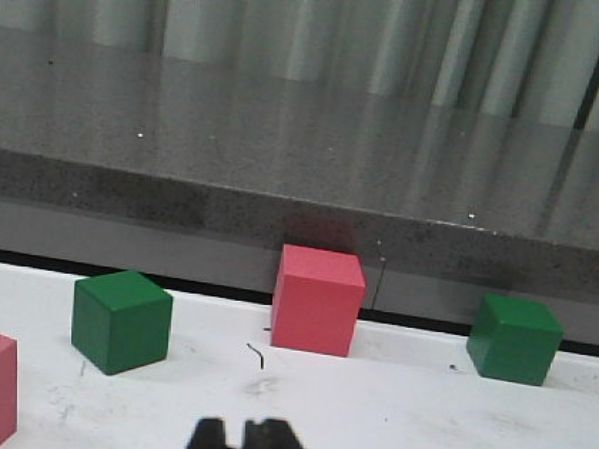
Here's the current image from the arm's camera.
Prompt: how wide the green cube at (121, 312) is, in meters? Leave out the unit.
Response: 0.064

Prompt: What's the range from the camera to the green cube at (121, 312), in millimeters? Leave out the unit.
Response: 438

